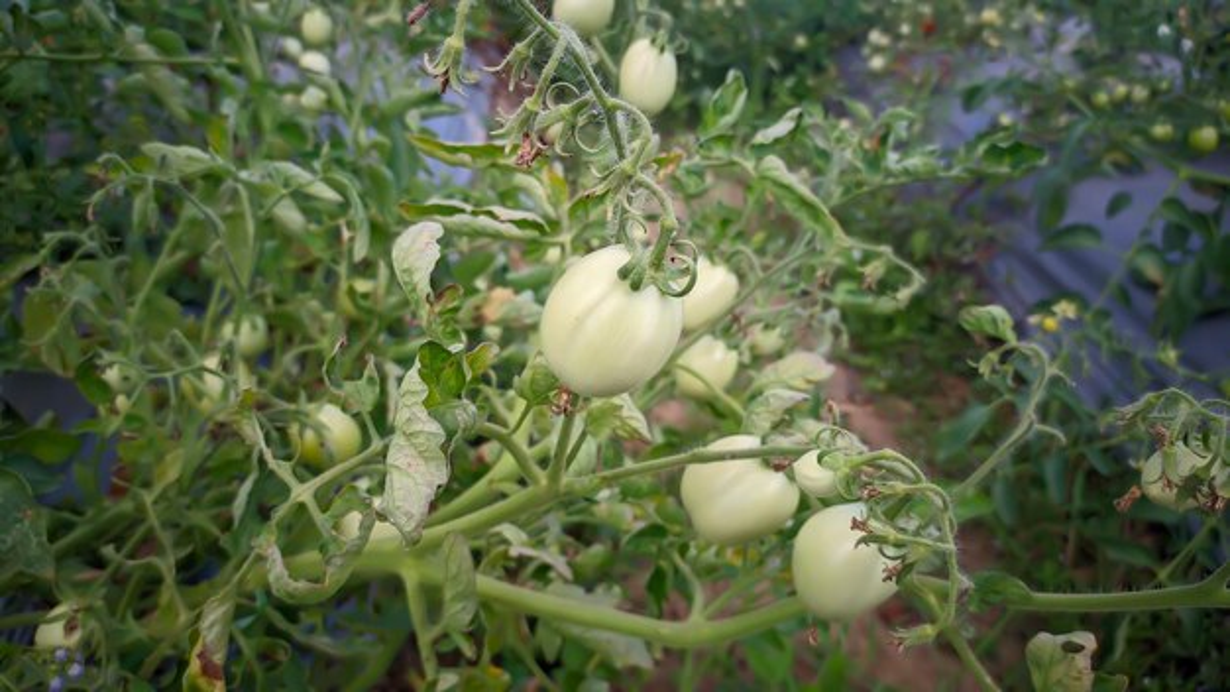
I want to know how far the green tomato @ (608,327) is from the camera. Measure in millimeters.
392 millimeters.
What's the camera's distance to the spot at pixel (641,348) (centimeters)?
40.1 centimeters.
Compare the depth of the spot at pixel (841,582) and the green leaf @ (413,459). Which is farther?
The spot at pixel (841,582).
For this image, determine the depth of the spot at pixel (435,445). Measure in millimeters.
387 millimeters.
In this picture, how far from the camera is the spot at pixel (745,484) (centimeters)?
55.7 centimeters.
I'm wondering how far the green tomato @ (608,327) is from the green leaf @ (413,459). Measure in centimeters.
8.3 centimeters.
